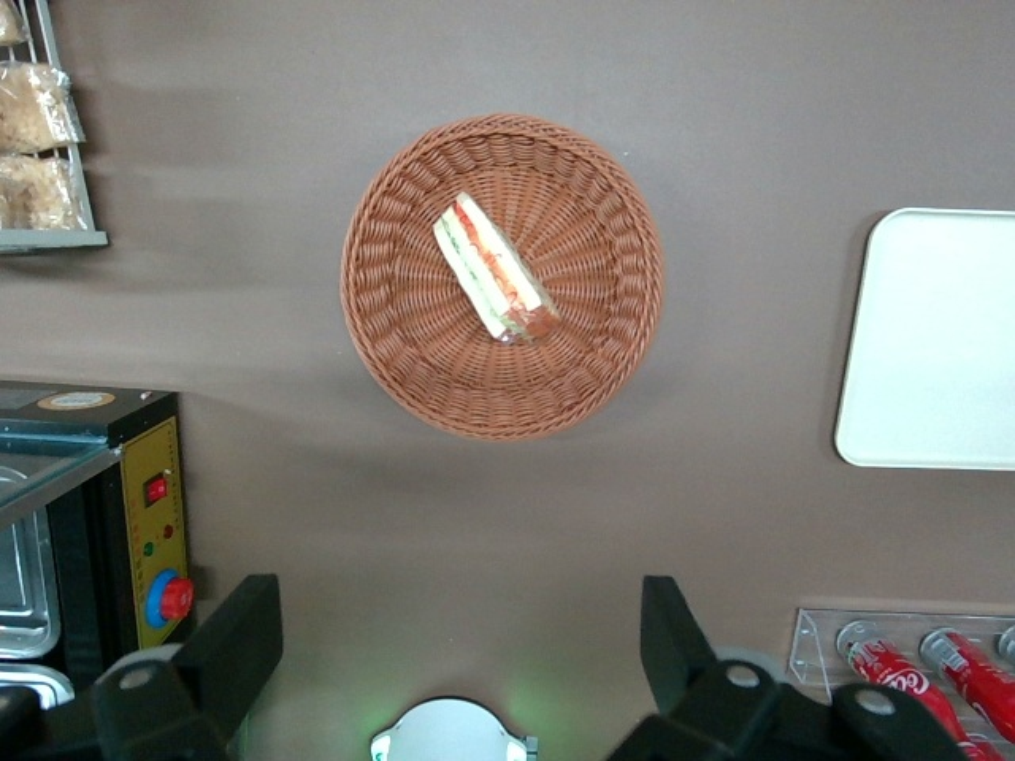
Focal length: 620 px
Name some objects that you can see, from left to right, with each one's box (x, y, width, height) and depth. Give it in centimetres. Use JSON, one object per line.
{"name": "bagged bread", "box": [0, 60, 84, 94], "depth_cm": 53.2}
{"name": "bagged bread", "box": [0, 155, 87, 75], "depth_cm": 55.0}
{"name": "black yellow toaster oven", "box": [0, 380, 193, 324], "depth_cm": 53.6}
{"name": "brown wicker basket", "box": [341, 114, 322, 327], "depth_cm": 58.7}
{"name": "wrapped sandwich", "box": [433, 192, 127, 150], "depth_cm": 49.5}
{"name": "white tray", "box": [836, 209, 179, 260], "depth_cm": 63.4}
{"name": "red soda can", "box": [836, 621, 166, 140], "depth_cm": 67.2}
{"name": "red soda can", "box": [920, 628, 95, 114], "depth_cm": 62.2}

